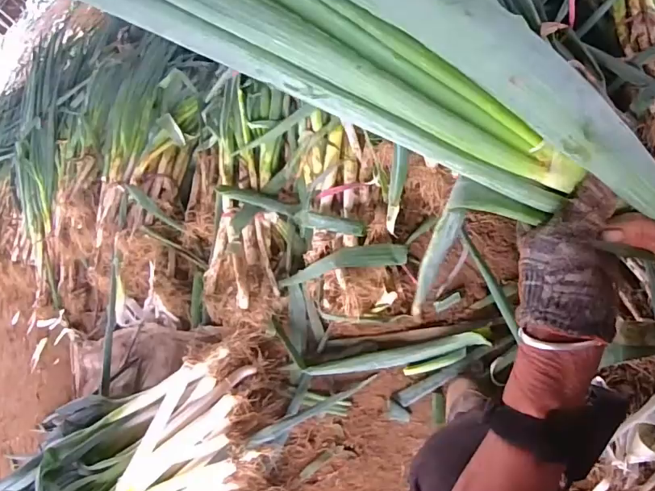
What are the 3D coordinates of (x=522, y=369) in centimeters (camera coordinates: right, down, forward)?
(12.0, 8.0, 28.8)

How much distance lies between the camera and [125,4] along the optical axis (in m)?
0.247

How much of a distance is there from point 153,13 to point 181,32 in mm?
21

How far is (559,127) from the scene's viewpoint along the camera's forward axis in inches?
9.22

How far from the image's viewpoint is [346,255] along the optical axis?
2.848 ft

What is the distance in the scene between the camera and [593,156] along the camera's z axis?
23.8 centimetres

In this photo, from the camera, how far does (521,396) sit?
0.924 feet

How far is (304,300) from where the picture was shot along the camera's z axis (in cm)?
101.4

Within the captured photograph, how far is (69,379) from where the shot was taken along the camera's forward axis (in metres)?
1.582

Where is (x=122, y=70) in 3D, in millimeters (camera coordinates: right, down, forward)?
(-735, -584, 1548)

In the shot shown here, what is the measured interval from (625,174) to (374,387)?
0.706 metres

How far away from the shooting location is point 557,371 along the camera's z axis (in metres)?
0.271

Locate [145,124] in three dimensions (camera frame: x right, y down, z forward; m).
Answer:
(-0.568, -0.355, 1.418)

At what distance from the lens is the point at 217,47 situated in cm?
25.9
